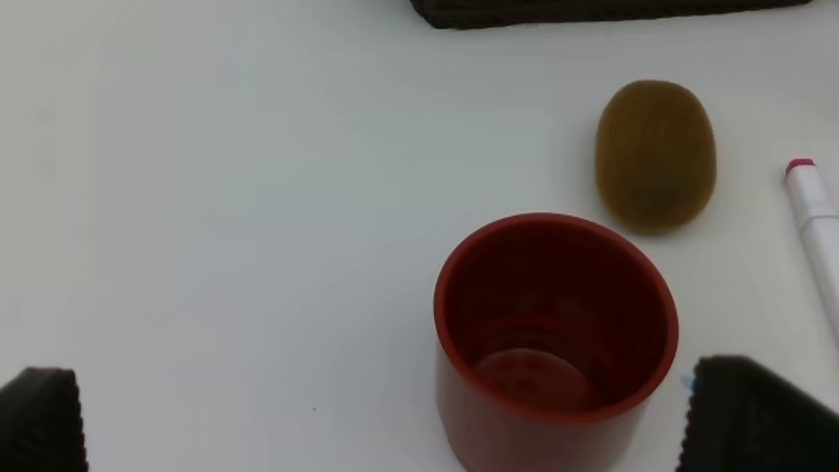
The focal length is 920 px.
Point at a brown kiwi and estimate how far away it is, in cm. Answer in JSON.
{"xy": [657, 148], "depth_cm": 44.0}
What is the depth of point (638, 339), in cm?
35.0
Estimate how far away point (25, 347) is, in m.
0.424
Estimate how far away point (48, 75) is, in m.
0.538
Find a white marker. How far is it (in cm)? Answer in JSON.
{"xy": [816, 217], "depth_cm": 43.4}
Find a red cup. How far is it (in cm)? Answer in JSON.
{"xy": [558, 327], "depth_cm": 39.2}
